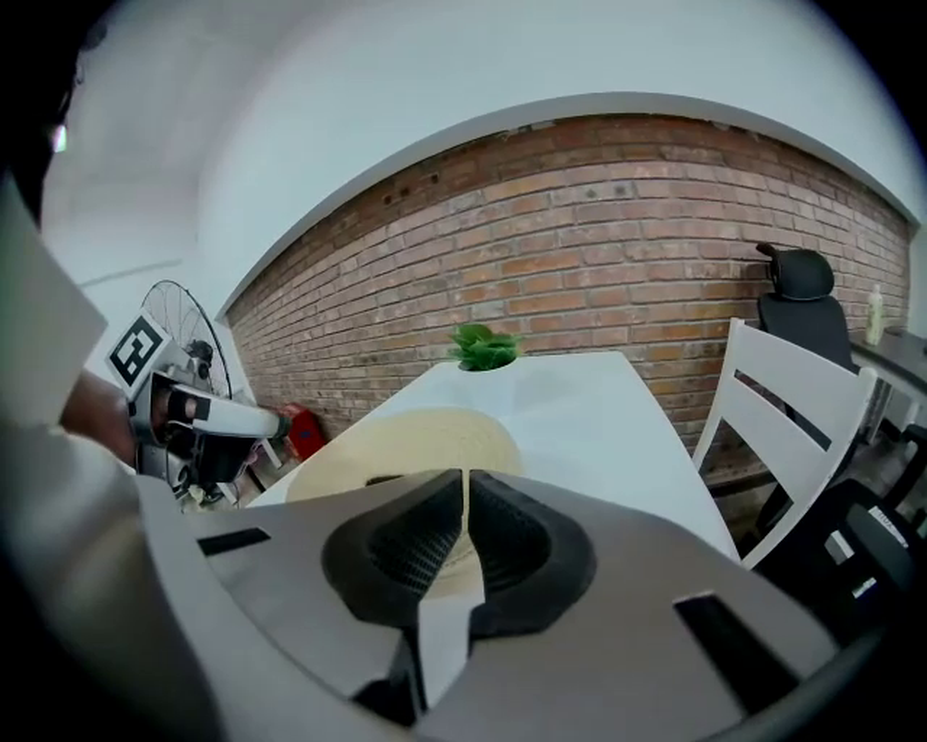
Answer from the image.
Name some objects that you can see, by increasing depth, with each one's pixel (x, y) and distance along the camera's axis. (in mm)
1. green potted plant: [478, 348]; 358 mm
2. red bag: [304, 438]; 1275 mm

